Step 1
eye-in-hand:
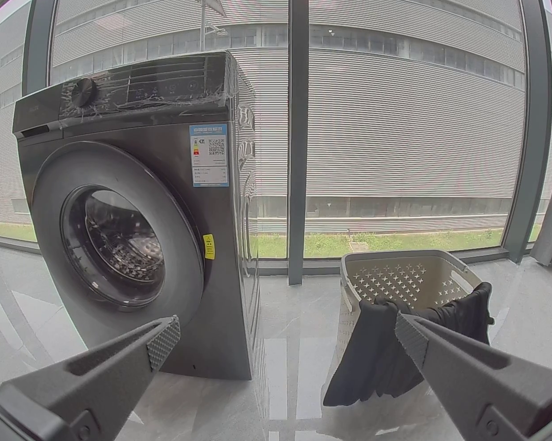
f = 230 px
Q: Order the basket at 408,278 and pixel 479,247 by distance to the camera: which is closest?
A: basket at 408,278
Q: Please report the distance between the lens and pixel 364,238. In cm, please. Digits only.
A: 117.2
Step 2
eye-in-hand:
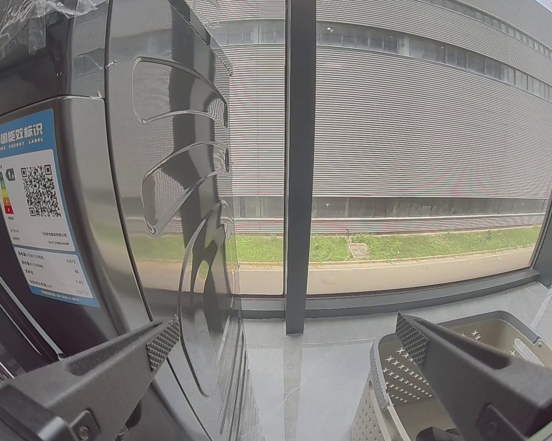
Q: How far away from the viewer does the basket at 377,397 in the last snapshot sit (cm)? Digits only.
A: 29.2
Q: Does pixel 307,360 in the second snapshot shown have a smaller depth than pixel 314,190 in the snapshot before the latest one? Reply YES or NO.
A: YES
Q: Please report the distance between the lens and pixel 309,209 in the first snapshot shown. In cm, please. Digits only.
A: 111.7
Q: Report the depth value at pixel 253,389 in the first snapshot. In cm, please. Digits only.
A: 60.0
